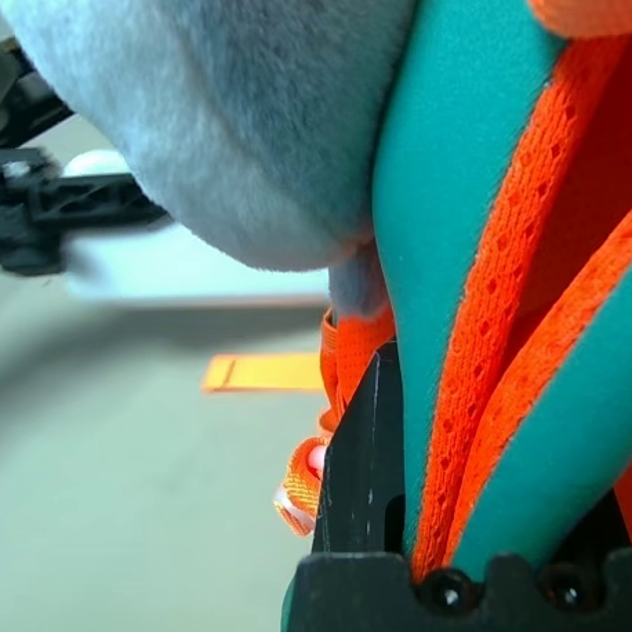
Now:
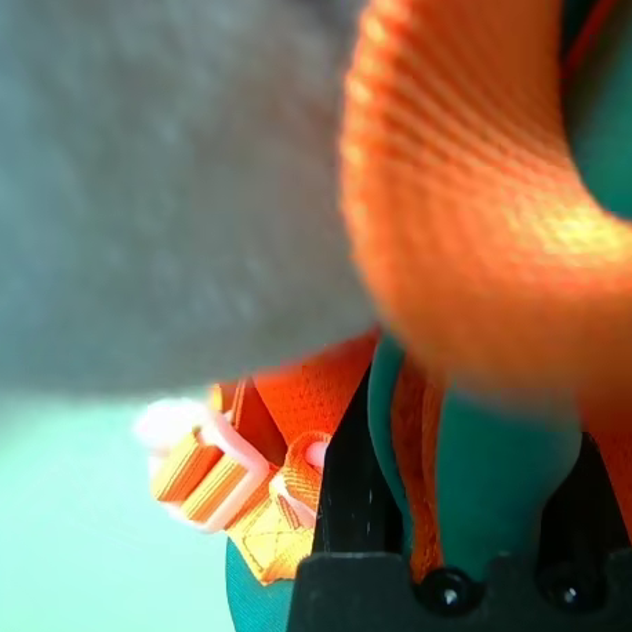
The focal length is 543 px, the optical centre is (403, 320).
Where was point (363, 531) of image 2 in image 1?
on the gripper
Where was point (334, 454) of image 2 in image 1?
on the gripper
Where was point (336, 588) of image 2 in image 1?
on the gripper
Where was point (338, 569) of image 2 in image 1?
on the gripper
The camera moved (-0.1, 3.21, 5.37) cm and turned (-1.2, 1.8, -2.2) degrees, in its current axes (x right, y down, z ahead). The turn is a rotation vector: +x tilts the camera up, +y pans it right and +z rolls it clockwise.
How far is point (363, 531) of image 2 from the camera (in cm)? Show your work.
In image 1: it moves with the camera, so can't triangulate
Depth ~ 7.4 cm
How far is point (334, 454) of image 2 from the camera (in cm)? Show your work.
In image 1: it moves with the camera, so can't triangulate
Depth ~ 8.4 cm
